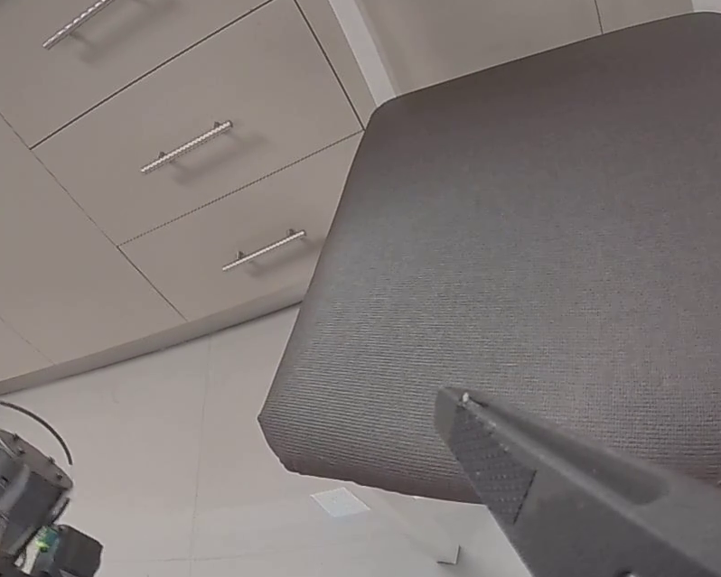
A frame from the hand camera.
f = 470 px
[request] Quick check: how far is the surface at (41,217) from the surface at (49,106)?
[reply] 0.216 metres
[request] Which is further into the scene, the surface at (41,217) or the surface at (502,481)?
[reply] the surface at (41,217)
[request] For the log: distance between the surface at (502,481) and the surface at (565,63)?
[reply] 0.393 metres
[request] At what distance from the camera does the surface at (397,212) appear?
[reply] 0.345 metres
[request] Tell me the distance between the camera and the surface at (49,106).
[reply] 0.510 metres
